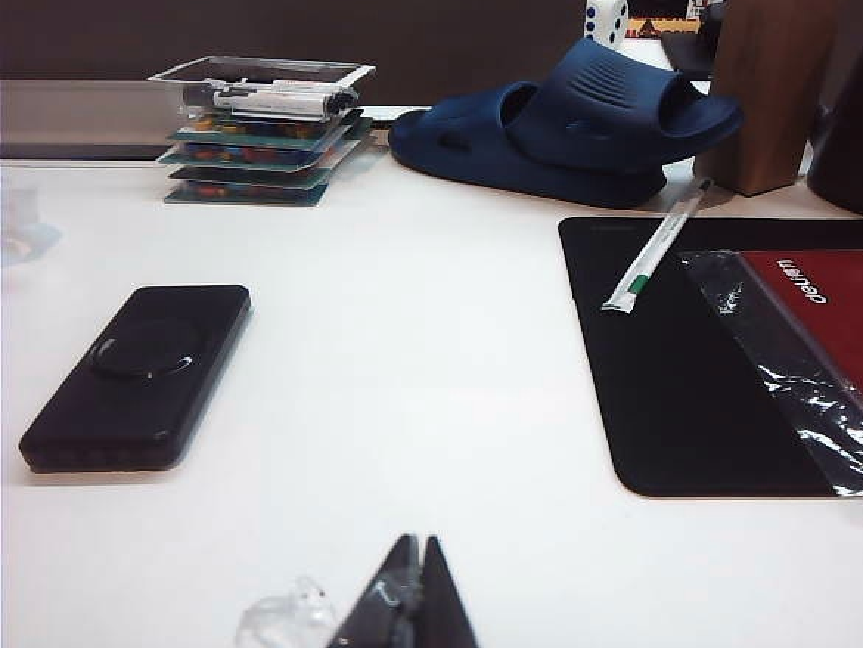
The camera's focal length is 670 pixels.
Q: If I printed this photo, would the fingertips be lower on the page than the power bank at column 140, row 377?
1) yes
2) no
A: 1
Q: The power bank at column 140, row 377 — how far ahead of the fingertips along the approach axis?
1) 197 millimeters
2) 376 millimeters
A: 1
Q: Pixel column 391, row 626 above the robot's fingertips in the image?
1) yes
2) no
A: 2
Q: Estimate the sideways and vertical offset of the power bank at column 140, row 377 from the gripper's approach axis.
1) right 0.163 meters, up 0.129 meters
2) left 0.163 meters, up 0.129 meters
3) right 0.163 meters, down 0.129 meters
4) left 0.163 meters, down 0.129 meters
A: 4
